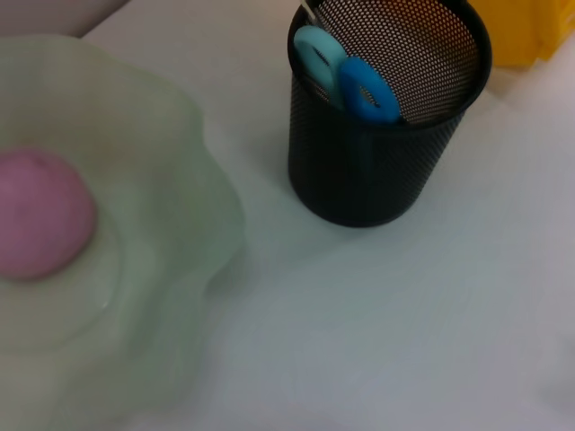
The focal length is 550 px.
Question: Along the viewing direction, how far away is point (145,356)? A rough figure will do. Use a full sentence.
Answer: Relative to the camera, point (145,356) sits at a depth of 271 mm.

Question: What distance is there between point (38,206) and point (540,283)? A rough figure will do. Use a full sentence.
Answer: Measured point to point, point (38,206) and point (540,283) are 257 mm apart.

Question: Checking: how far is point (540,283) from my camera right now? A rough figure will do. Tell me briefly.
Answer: The picture puts point (540,283) at a depth of 293 mm.

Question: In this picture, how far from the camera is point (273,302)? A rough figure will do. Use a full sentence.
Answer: From the viewpoint of this photo, point (273,302) is 287 mm away.

